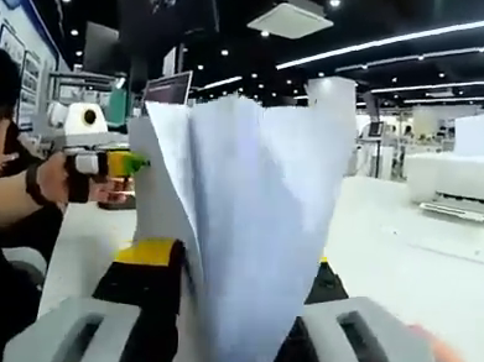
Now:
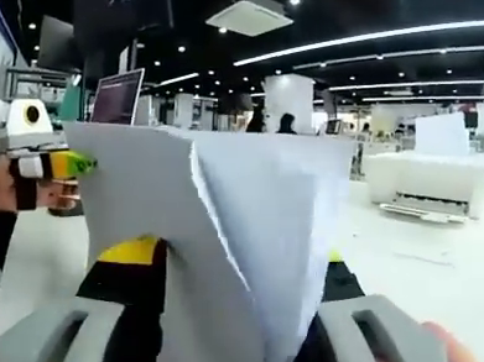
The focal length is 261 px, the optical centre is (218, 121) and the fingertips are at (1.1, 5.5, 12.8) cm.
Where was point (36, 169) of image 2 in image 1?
[92, 166]
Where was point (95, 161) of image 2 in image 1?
[149, 160]
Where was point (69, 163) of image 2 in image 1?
[124, 162]
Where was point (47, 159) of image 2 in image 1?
[104, 158]
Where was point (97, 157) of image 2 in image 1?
[149, 157]
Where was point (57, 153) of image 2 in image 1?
[114, 153]
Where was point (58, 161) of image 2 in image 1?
[114, 159]
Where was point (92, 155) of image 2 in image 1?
[145, 154]
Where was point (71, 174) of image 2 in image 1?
[125, 173]
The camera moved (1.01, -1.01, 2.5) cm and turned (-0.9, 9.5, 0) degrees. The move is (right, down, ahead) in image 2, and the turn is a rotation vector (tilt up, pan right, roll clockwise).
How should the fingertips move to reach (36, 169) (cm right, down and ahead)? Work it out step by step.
Match in image 1: (92, 166)
Lens distortion: too large to triangulate
Estimated depth ≈ 22.6 cm
Right of the camera ≈ -19.5 cm
Down from the camera ≈ 5.1 cm
From the fingertips = (right, down, depth) − fingertips = (-19.5, 5.1, 22.6) − (1.1, 5.5, 12.8) = (-20.6, -0.4, 9.8) cm
Would the fingertips close on that exact spot? no
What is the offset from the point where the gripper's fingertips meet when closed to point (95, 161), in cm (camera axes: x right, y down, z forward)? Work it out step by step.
Match in image 1: (149, 160)
Lens distortion: too large to triangulate
Estimated depth ≈ 22.0 cm
Right of the camera ≈ -11.3 cm
Down from the camera ≈ 3.6 cm
From the fingertips = (right, down, depth) − fingertips = (-11.3, 3.6, 22.0) − (1.1, 5.5, 12.8) = (-12.4, -1.9, 9.2) cm
Would the fingertips close on that exact spot? no
